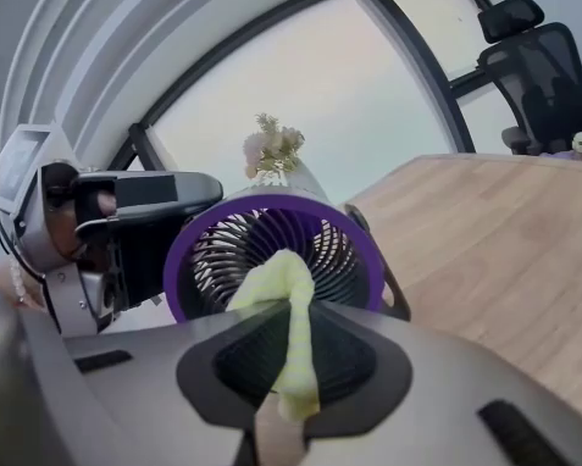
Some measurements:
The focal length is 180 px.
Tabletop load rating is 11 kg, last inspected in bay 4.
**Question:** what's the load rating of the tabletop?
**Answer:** The tabletop's load rating is 11 kg.

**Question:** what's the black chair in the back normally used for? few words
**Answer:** Sitting on

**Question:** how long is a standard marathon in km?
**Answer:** A standard marathon is about 42.2 km long.

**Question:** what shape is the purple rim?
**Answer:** The purple rim is round, like a ring.

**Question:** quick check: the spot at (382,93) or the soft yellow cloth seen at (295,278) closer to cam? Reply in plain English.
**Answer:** the soft yellow cloth seen at (295,278)

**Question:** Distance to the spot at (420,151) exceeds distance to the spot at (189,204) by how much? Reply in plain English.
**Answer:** Roughly 71.3 centimeters farther from the camera.

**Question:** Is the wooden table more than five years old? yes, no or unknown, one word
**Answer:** Unknown

